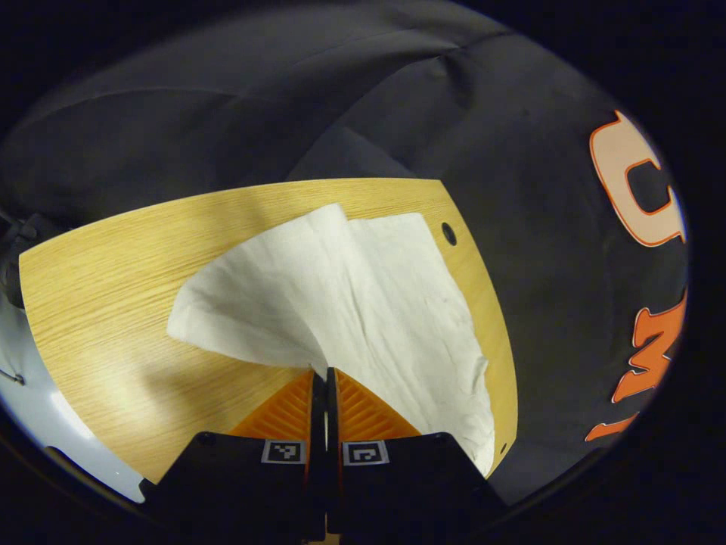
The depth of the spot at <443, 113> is 40.5 centimetres.
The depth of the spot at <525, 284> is 51.4 centimetres.
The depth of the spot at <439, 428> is 28.0 centimetres.
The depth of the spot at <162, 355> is 12.1 centimetres.
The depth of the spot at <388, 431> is 7.9 centimetres.
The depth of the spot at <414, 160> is 53.9 centimetres.
